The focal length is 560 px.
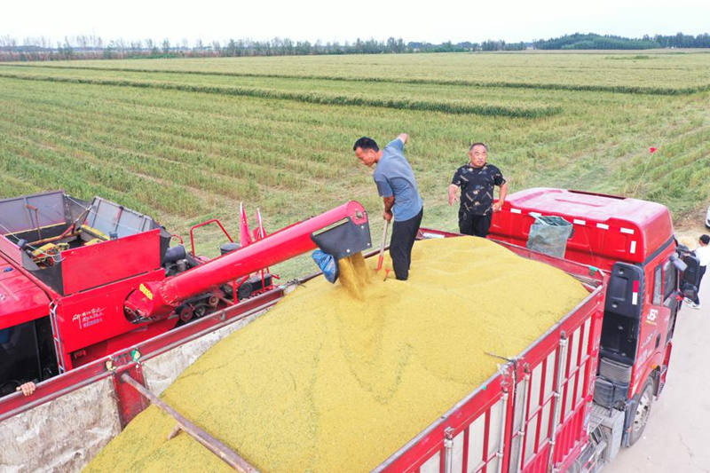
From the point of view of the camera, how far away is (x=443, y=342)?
3.61 m

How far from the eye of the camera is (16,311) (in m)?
4.63

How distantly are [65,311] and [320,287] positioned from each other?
87.0 inches

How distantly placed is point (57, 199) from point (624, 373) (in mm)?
6518

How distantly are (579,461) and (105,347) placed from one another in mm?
4265

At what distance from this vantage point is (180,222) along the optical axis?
498 inches

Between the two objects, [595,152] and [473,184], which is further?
[595,152]

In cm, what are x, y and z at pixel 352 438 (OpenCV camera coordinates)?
(-1, 107, 297)

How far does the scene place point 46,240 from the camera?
6648mm

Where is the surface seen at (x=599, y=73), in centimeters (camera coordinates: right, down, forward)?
(2123, -1418, 4894)

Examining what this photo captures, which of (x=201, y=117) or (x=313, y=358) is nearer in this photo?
(x=313, y=358)

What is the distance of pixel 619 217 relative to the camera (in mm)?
4840

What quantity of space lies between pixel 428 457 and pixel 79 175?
53.1 ft

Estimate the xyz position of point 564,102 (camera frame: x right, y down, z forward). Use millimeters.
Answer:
(11135, -7139, 30031)

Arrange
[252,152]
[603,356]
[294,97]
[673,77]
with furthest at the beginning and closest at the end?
[673,77] → [294,97] → [252,152] → [603,356]

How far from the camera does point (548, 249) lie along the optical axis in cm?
524

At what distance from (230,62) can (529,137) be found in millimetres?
64215

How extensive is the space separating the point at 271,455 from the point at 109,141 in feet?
69.0

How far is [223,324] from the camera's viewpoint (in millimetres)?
4094

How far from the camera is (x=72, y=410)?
3.30m

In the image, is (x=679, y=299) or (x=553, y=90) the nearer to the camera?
(x=679, y=299)

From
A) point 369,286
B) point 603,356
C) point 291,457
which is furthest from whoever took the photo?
point 603,356

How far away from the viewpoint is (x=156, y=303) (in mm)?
4312
